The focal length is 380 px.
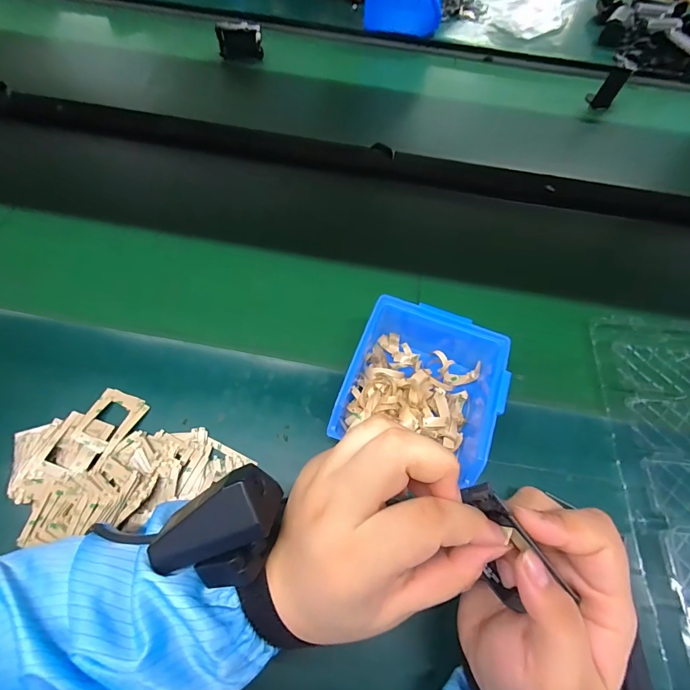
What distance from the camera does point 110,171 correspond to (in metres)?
0.64

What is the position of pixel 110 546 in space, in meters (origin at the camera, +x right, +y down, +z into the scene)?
(-0.142, 0.122, 0.230)

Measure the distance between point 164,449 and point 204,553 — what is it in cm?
15.9

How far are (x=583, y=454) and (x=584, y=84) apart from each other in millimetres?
604

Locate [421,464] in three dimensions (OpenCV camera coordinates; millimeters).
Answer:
(33, 51, 163)

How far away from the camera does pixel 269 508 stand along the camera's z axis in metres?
0.19

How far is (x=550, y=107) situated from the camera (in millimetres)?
654

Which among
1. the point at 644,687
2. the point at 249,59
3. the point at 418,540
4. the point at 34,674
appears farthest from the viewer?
the point at 249,59

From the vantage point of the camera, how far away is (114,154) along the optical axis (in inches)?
24.63

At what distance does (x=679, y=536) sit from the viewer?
0.32 m

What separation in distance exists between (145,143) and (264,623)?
708 millimetres

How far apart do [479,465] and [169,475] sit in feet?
0.81

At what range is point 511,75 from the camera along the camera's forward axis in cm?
65.3

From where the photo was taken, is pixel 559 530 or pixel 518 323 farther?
pixel 518 323

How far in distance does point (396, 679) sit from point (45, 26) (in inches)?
42.55

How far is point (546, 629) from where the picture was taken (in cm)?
16.7

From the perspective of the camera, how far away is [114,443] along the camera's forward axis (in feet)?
1.06

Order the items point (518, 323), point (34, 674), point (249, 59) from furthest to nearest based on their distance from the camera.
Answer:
point (249, 59), point (518, 323), point (34, 674)

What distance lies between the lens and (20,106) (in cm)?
54.1

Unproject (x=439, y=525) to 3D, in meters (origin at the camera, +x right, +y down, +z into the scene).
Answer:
(0.039, 0.075, 0.159)

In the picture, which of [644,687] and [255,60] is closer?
[644,687]

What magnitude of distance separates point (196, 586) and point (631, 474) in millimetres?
366
